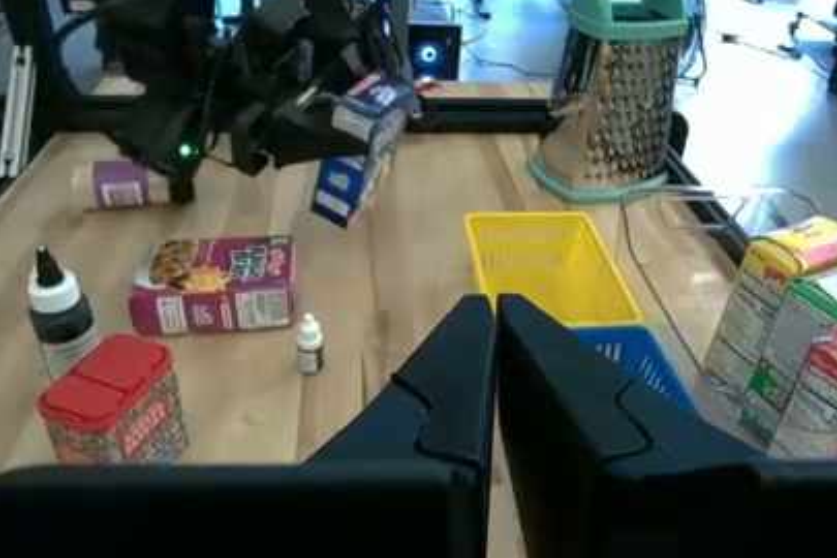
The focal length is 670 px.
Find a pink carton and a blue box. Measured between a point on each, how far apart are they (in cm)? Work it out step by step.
Pink carton: at (213, 284), depth ≈ 51.2 cm
Blue box: at (379, 102), depth ≈ 55.4 cm
Offset across the image ≈ 19.1 cm
Depth offset = 55.4 − 51.2 = 4.2 cm
Distance = √(offset across the image² + depth offset²) = √(19.1² + 4.2²) = 19.6 cm
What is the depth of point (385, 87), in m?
0.575
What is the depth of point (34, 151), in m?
0.764
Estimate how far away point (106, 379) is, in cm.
37.2
